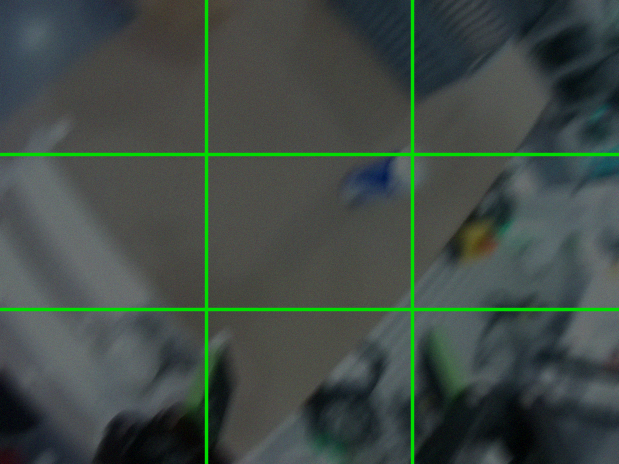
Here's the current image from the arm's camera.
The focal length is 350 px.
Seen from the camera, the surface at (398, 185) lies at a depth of 393 mm.
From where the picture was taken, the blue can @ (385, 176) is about 399 mm away.
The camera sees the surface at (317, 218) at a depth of 486 mm.
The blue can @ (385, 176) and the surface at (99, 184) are 357 mm apart.
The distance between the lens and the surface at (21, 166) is 336 mm.
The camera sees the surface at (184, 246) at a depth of 423 mm.
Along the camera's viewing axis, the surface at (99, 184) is 383 mm out.
